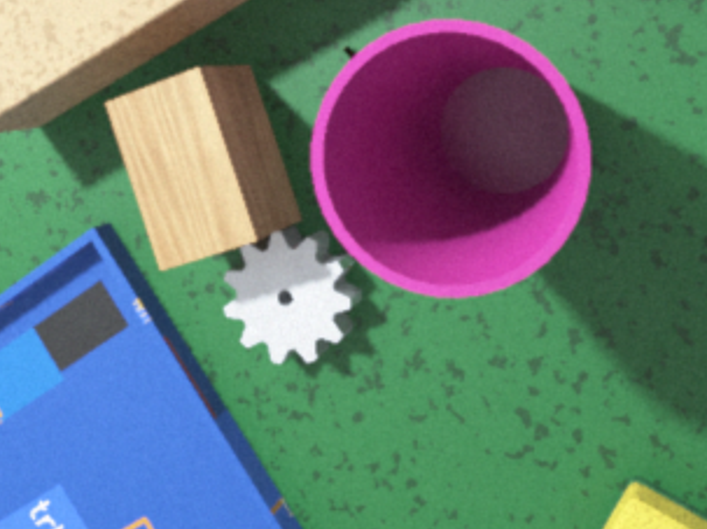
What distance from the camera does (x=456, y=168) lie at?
1.283 ft

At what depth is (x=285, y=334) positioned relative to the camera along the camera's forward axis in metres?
0.41

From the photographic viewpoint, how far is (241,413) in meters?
0.43

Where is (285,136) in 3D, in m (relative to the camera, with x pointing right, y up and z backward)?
(-0.025, 0.047, -0.409)

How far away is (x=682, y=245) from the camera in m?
0.38

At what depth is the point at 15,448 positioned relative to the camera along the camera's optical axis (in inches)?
18.10

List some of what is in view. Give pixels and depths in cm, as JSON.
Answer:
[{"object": "block", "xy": [204, 164], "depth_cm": 36.7}, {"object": "cup", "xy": [451, 159], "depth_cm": 39.1}, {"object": "gear", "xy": [292, 294], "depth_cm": 40.2}, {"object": "tray", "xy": [73, 499], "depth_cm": 45.6}]

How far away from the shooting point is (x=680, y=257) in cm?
38.2

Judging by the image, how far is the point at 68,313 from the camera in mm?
442

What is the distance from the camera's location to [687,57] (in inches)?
14.54
